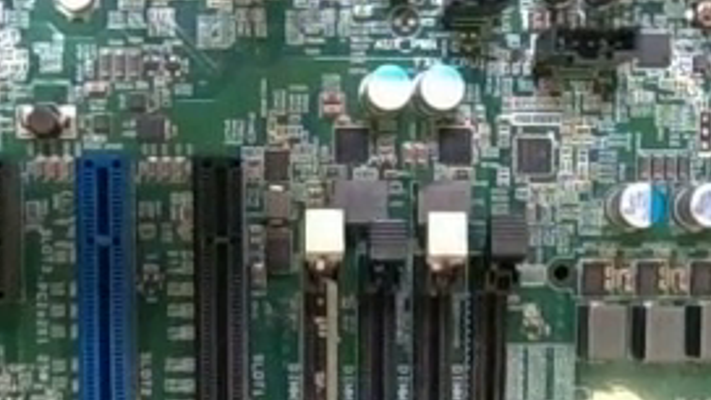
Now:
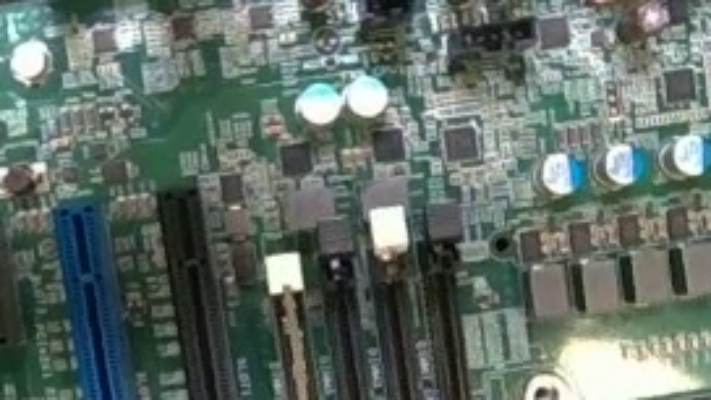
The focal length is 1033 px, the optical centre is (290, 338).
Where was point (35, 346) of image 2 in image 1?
[34, 307]
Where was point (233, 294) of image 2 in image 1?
[260, 282]
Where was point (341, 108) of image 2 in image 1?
[411, 96]
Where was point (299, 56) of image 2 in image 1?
[372, 32]
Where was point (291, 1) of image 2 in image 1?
out of view
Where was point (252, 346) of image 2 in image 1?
[272, 343]
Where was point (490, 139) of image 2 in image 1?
[566, 156]
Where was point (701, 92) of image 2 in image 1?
out of view
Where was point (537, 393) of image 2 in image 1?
out of view
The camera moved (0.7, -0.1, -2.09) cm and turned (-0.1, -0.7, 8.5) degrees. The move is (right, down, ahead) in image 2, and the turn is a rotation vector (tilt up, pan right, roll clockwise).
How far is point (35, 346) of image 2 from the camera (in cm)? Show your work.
Same point in image 1: (34, 307)
Lens distortion: small
Without the rotation = (34, 307) rotated by (0.1, 0.7, -8.5) degrees = (45, 342)
Parallax in x = 45 - 35 = 10 px
Pixels from centre = 45 - 290 = -245 px
Depth = (focal length * move right - pixels from centre * move ahead) / parallax = (1033 * 0.7 - (-245) * (-2.09)) / 10 = (723.1 - 512.05) / 10 = 211.05 / 10 = 21.1 cm
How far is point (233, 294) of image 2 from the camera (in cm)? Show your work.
Same point in image 1: (260, 282)
Lens distortion: small
Without the rotation = (260, 282) rotated by (0.1, 0.7, -8.5) degrees = (265, 284)
Parallax in x = 265 - 233 = 32 px
Pixels from centre = 265 - 290 = -25 px
Depth = (focal length * move right - pixels from centre * move ahead) / parallax = (1033 * 0.7 - (-25) * (-2.09)) / 32 = (723.1 - 52.25) / 32 = 670.85 / 32 = 21.0 cm
